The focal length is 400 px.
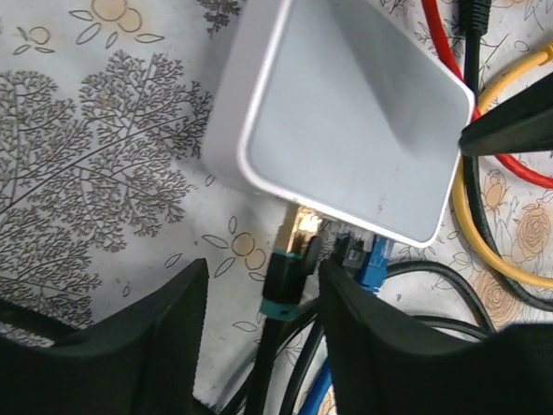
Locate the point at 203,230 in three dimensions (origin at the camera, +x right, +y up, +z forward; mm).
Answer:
(-28, -9, 151)

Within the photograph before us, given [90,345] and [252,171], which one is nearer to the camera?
[90,345]

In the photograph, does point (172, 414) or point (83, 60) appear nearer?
point (172, 414)

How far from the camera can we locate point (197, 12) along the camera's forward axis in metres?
0.14

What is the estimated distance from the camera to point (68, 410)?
5.1cm

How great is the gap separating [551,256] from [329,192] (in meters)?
0.18

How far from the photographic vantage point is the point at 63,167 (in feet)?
0.43

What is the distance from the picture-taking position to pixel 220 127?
0.382 ft

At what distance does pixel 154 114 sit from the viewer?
5.58 inches

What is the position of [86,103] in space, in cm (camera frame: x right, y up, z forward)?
(-6.4, 3.5, 13.3)

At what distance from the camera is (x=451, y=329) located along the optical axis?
0.20 metres

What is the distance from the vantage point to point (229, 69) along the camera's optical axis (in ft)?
0.39

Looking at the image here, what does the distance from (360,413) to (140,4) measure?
5.56 inches

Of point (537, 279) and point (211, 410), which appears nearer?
point (211, 410)

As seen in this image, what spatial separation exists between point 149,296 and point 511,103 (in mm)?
109

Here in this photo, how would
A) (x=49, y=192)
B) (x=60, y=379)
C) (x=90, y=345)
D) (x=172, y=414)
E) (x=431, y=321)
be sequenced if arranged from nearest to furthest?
(x=60, y=379) → (x=90, y=345) → (x=172, y=414) → (x=49, y=192) → (x=431, y=321)

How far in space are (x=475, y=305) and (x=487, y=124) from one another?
0.12 meters

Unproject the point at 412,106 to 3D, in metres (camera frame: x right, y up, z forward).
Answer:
(0.049, 0.036, 0.145)

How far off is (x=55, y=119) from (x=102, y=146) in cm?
1.6

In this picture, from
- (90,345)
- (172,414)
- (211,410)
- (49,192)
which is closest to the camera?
(90,345)

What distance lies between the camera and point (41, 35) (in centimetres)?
12.7

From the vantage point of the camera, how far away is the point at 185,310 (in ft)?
0.34

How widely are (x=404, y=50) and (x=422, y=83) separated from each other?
0.051 feet
